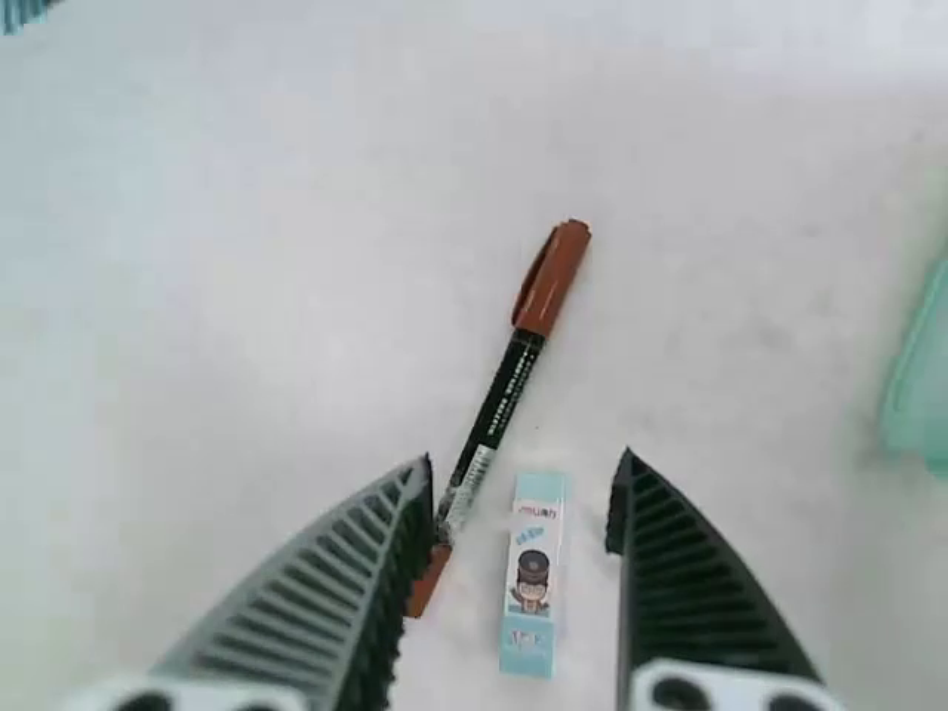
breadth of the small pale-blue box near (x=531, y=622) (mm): 16
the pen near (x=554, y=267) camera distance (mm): 208
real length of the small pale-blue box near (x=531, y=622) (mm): 59
